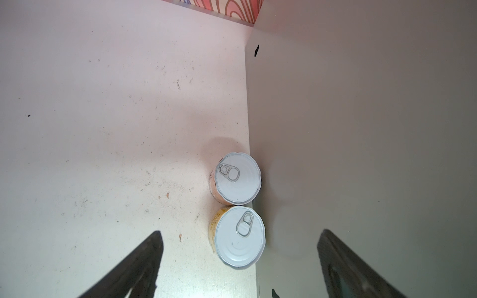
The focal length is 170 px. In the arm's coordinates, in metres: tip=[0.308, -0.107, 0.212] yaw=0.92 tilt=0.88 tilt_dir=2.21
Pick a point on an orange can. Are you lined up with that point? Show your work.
Orange can: pixel (237, 177)
Spot straight below the gripper: (199, 225)
Offset right in the picture ≈ 0.045 m
Offset up in the picture ≈ 0.063 m
Picture right, in the arm's axes = (cos(yaw), sin(yaw)) = (cos(0.92), sin(0.92)) = (0.606, 0.796)
Picture up, in the arm's axes = (-sin(yaw), cos(yaw)) = (-0.796, 0.606)
Move = offset right × picture right + offset up × picture up = 0.045 × (0.606, 0.796) + 0.063 × (-0.796, 0.606) = (-0.023, 0.074) m
Target = tip + move = (0.308, -0.107) + (-0.023, 0.074) = (0.285, -0.033) m
Length of the move = √((-0.023)² + 0.074²) = 0.077 m
Lined up (within 0.02 m)? 0.077 ≥ 0.02, so no
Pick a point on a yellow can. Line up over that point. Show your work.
Yellow can: pixel (240, 237)
Spot straight below the gripper: (199, 225)
Offset right in the picture ≈ 0.049 m
Offset up in the picture ≈ -0.013 m
Picture right, in the arm's axes = (cos(yaw), sin(yaw)) = (cos(0.92), sin(0.92)) = (0.606, 0.796)
Picture up, in the arm's axes = (-sin(yaw), cos(yaw)) = (-0.796, 0.606)
Move = offset right × picture right + offset up × picture up = 0.049 × (0.606, 0.796) + (-0.013) × (-0.796, 0.606) = (0.040, 0.031) m
Target = tip + move = (0.308, -0.107) + (0.040, 0.031) = (0.348, -0.076) m
Length of the move = √(0.040² + 0.031²) = 0.051 m
Lined up already (within 0.02 m)? 0.051 ≥ 0.02, so no
